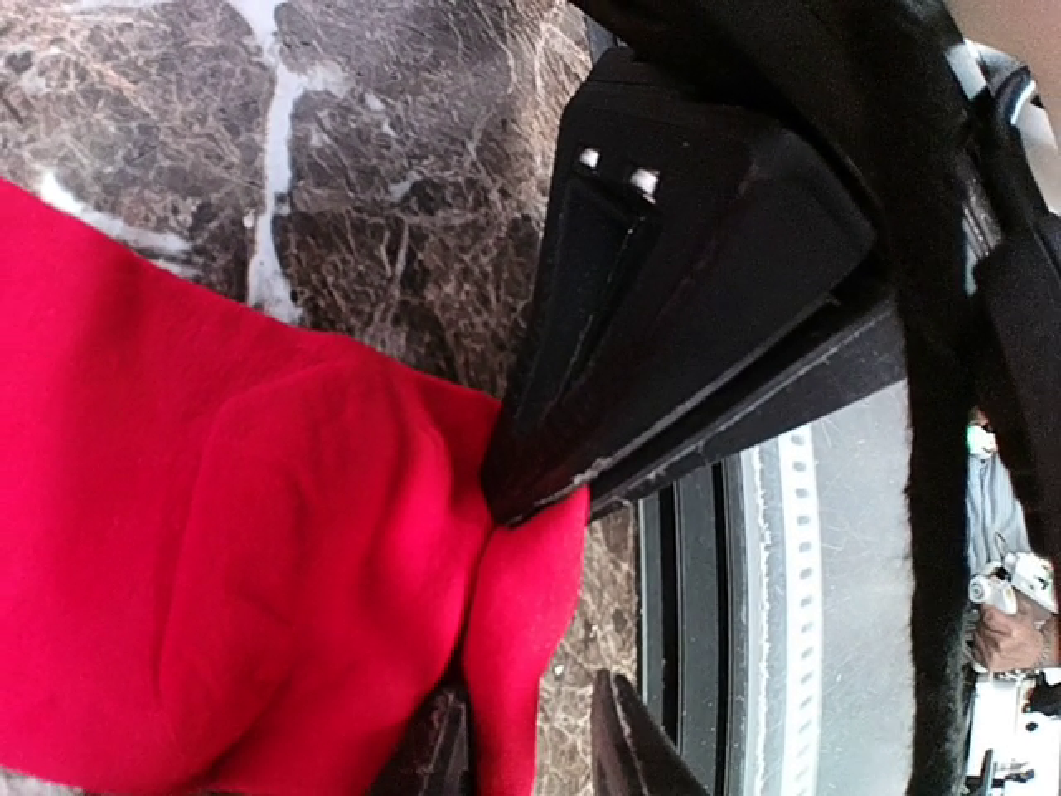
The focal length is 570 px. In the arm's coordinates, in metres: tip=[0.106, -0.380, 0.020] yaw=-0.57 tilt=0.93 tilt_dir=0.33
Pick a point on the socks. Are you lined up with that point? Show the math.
Socks: at (247, 548)
Spot straight below the gripper: (529, 697)
Gap right in the image ≈ -0.047 m
Gap up in the image ≈ 0.026 m
Image right, in the arm's axes = (cos(yaw), sin(yaw)) = (cos(-0.57), sin(-0.57)) = (0.842, -0.540)
Image up, in the arm's axes = (-sin(yaw), cos(yaw)) = (0.540, 0.842)
Move = gap right · image right + gap up · image up = -0.047 · (0.842, -0.540) + 0.026 · (0.540, 0.842) = (-0.026, 0.047) m
New position = tip + move = (0.106, -0.380) + (-0.026, 0.047) = (0.080, -0.333) m
Length of the move = √((-0.026)² + 0.047²) = 0.054 m
Lined up (within 0.02 m)? 0.054 ≥ 0.02, so no
